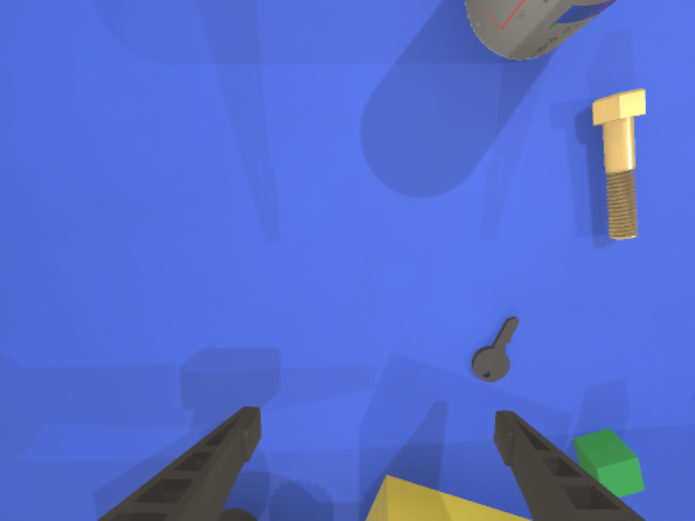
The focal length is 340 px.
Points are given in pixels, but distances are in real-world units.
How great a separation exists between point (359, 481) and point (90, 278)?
7.39 inches

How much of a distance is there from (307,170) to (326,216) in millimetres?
24

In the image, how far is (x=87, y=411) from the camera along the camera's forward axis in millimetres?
207

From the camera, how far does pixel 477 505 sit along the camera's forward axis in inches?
7.78

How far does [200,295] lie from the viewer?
18.7cm

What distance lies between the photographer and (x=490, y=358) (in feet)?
0.579

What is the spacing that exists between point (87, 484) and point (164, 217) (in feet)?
0.562

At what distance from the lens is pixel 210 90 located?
16.5 centimetres

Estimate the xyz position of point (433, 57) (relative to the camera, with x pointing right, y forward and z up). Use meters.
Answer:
(0.041, 0.152, 0.094)

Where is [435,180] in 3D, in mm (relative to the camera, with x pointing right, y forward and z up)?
(44, 164, 40)

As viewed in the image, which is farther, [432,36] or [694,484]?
[694,484]

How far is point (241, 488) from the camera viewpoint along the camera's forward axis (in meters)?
0.211

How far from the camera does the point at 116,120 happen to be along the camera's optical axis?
171 millimetres

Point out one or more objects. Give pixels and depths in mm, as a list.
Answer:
- block [610, 462]: 165 mm
- bolt [620, 157]: 141 mm
- key [495, 355]: 176 mm

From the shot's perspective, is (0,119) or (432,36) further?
(0,119)

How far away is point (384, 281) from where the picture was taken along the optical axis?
0.177 meters
